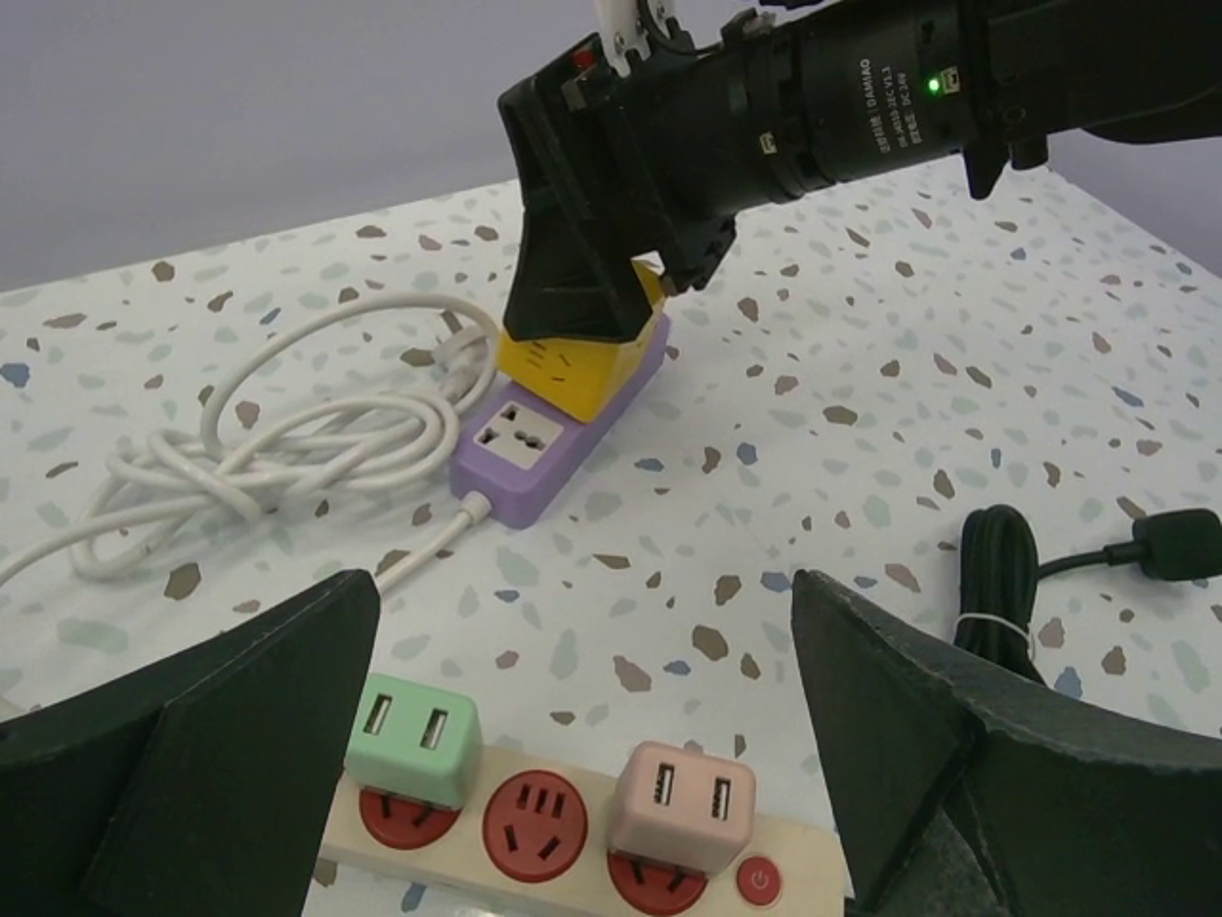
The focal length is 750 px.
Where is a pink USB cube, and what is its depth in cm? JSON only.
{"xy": [688, 812], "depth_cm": 22.2}
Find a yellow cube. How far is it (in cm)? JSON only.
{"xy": [573, 363], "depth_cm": 35.1}
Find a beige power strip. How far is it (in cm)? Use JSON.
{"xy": [573, 839], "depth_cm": 25.6}
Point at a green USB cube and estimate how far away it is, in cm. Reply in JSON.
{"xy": [415, 742], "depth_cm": 22.3}
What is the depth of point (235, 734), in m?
0.092
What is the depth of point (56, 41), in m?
0.391
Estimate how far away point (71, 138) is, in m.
0.424
